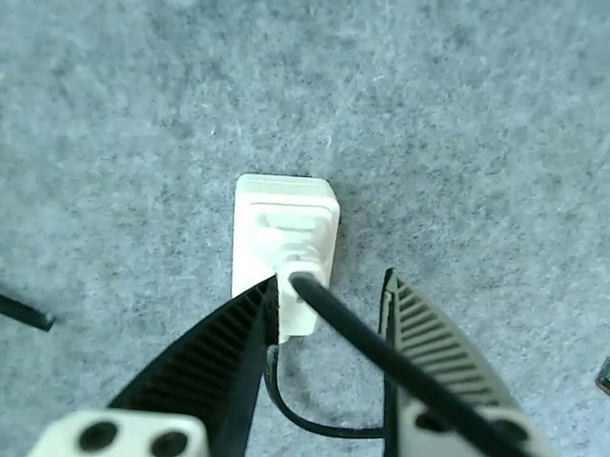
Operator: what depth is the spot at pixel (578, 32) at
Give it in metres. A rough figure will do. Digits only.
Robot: 0.13
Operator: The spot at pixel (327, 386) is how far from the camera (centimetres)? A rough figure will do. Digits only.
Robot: 18
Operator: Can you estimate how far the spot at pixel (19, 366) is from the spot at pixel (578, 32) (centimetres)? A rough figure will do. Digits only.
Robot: 21
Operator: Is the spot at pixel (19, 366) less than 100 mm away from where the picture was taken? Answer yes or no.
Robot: no
